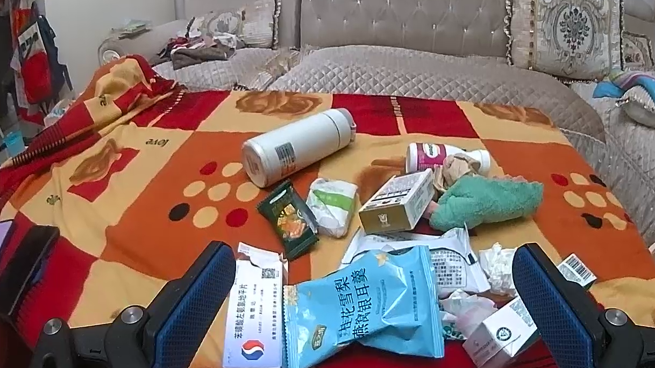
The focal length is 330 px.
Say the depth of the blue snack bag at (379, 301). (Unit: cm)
21.9 cm.
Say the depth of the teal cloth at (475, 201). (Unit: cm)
32.0 cm.
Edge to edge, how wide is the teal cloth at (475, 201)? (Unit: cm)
4.8 cm.
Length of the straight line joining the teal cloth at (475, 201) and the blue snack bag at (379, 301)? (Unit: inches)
6.0 in.
